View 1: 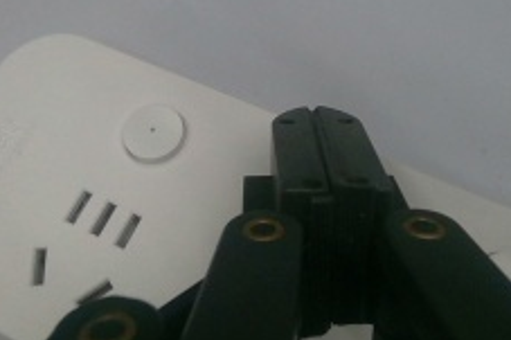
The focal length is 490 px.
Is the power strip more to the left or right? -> left
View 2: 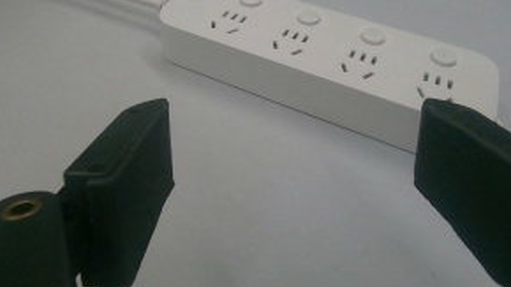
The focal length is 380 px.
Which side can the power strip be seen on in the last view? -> right
